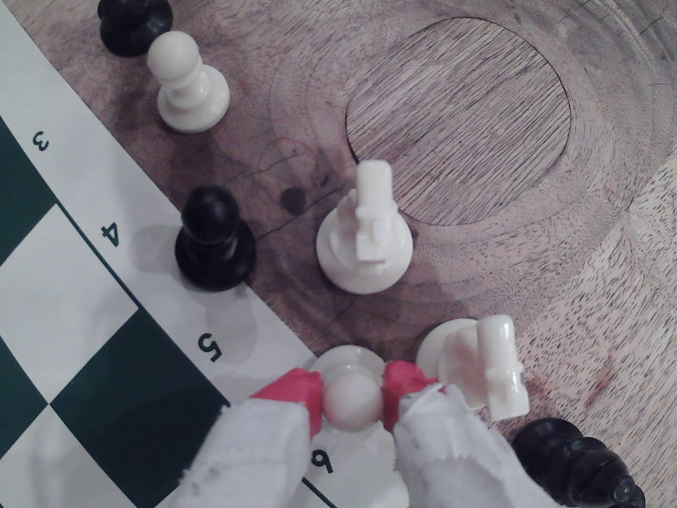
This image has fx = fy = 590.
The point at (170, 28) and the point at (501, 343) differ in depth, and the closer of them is the point at (501, 343).
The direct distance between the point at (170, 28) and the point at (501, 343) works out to 12 centimeters.
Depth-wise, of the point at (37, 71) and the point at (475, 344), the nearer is the point at (475, 344).
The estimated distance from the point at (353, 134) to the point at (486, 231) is 4 centimeters.
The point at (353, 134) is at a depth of 14 centimeters.
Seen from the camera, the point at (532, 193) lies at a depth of 14 centimeters.
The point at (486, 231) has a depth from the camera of 14 centimeters.
